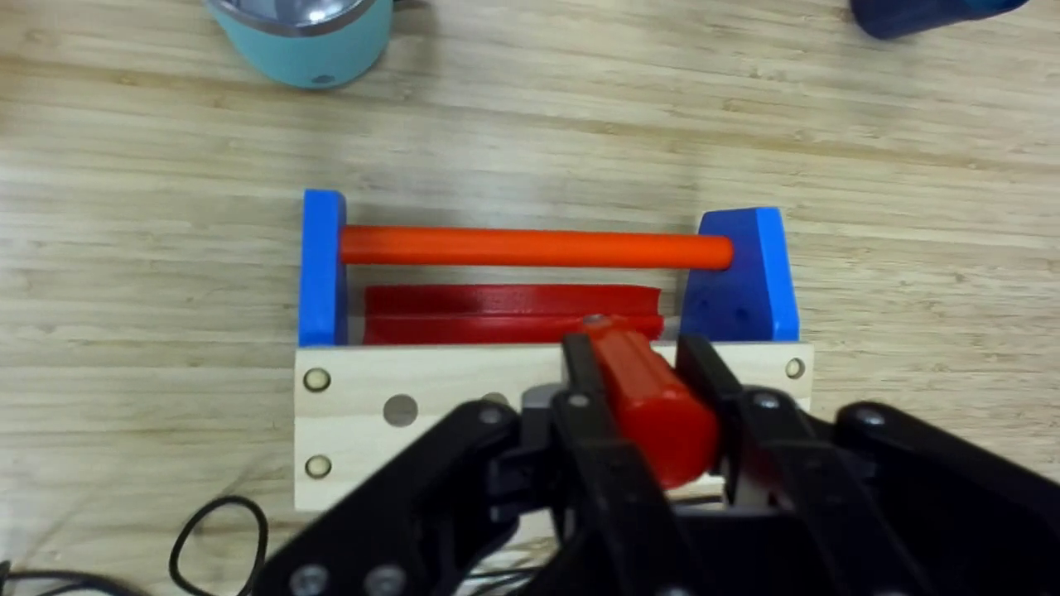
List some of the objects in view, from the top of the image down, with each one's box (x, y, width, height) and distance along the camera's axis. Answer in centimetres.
1. wooden toy toolbox: [294, 190, 519, 321], 25.7 cm
2. red plastic piece: [364, 285, 299, 60], 36.9 cm
3. red plastic piece: [584, 318, 136, 171], 13.5 cm

